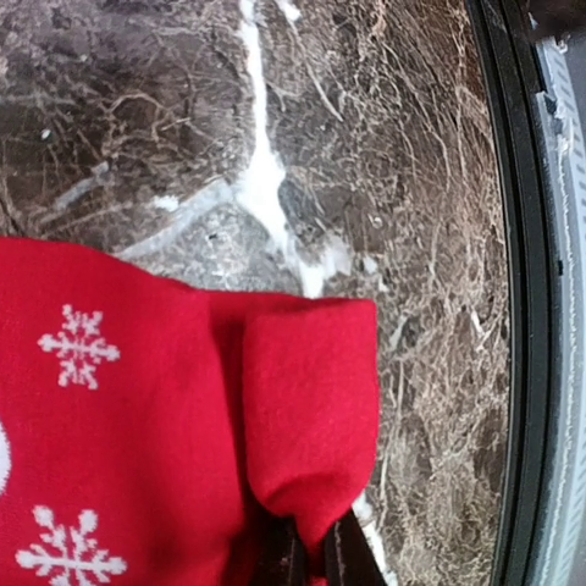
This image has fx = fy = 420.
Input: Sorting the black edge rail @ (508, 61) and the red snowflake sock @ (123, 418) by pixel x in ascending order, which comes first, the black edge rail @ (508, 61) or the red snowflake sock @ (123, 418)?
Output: The red snowflake sock
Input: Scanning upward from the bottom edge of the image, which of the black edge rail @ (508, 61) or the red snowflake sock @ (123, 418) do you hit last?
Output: The black edge rail
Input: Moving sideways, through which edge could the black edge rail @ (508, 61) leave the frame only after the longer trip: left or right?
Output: Left
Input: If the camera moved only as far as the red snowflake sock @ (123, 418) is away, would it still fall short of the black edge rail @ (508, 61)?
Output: Yes
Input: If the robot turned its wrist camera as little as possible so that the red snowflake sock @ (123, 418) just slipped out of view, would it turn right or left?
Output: Right
